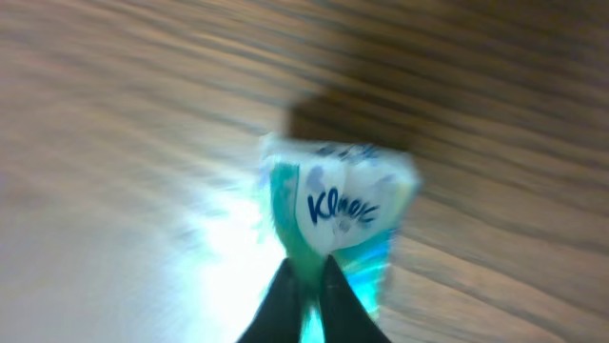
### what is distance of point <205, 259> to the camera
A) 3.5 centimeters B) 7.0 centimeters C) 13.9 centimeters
C) 13.9 centimeters

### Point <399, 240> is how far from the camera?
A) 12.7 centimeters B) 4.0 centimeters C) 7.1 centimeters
A) 12.7 centimeters

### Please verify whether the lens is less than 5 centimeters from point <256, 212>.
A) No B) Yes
A) No

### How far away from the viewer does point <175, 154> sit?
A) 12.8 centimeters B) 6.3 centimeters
A) 12.8 centimeters

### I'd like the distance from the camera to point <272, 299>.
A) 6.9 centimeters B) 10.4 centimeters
A) 6.9 centimeters

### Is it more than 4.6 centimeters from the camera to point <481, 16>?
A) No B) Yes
B) Yes

